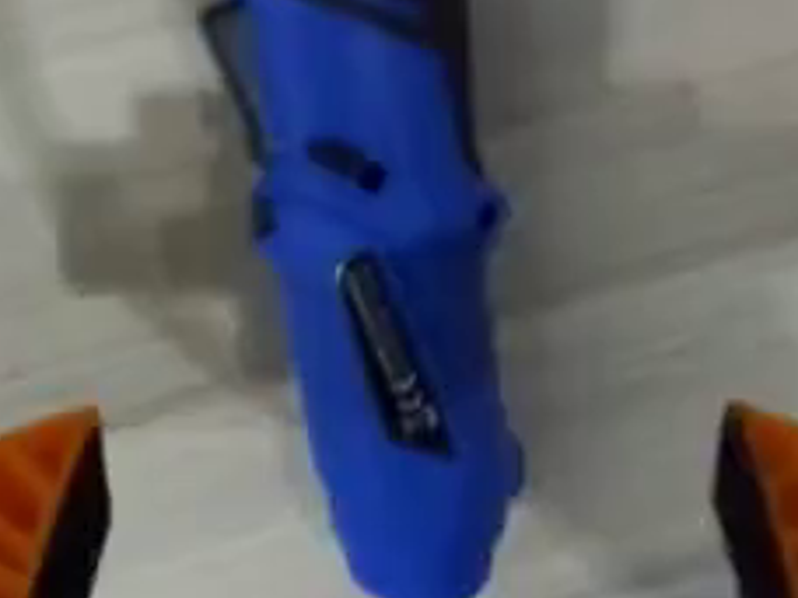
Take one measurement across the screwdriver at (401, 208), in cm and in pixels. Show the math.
Real size ~ 5.3 cm
Edge pixels: (252, 233), (494, 193)
Size in the image = sqrt((494 - 252)**2 + (233 - 193)**2) = 245 px
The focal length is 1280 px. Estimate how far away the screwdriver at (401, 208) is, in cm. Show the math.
Distance = focal length * real size / size in the image = 1280 * 5.3 / 245 = 27.7 cm
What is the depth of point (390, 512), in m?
0.292
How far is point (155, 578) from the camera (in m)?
0.343
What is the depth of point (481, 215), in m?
0.281
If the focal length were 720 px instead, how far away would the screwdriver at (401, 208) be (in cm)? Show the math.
Distance = focal length * real size / size in the image = 720 * 5.3 / 245 = 15.6 cm
